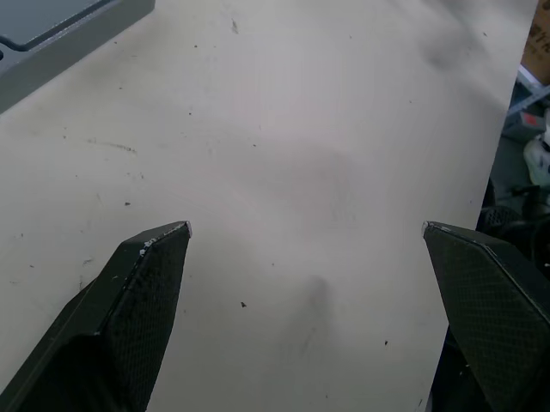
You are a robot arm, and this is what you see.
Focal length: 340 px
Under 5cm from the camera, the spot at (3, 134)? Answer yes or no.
no
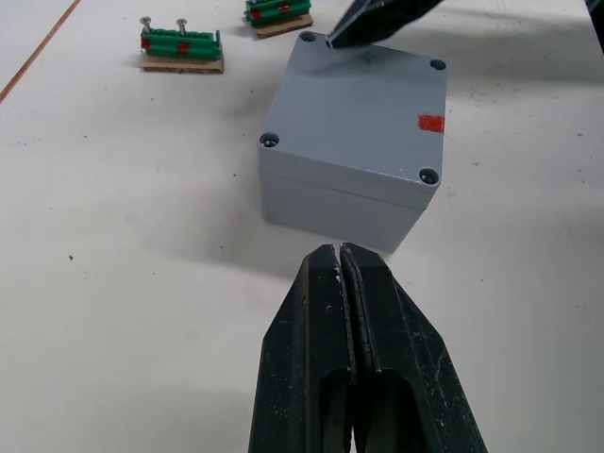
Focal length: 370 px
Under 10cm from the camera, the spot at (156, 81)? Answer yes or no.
no
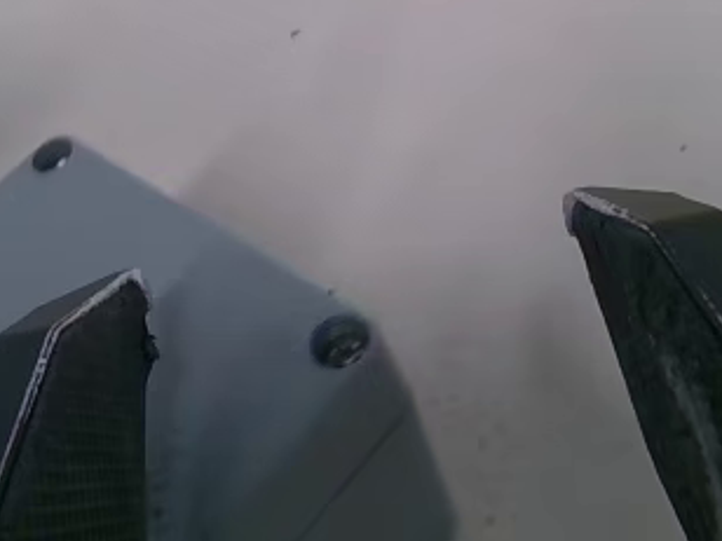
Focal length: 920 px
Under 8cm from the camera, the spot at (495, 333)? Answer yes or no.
no
